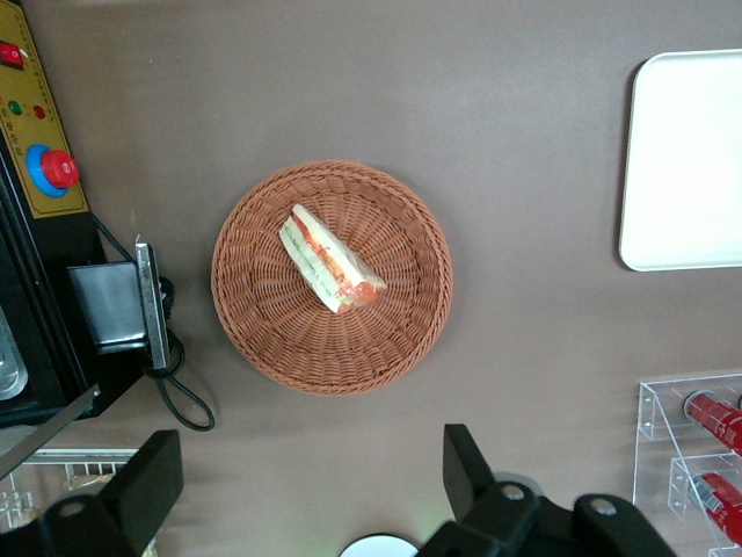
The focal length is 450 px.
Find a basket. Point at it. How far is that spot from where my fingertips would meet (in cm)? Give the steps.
Where the fingertips would meet: pixel (340, 428), depth ≈ 16.3 cm
Basket: pixel (310, 348), depth ≈ 60.8 cm
Ahead = object depth − fingertip depth = 60.8 − 16.3 = 44.5 cm
Right of the fingertips ≈ -7.4 cm
Down from the fingertips ≈ 3.4 cm
Total distance = √(ahead² + right² + down²) = √(44.5² + (-7.4)² + 3.4²) = 45.2 cm
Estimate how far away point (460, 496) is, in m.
0.125
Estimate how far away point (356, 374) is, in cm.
59.1
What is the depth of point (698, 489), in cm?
64.1
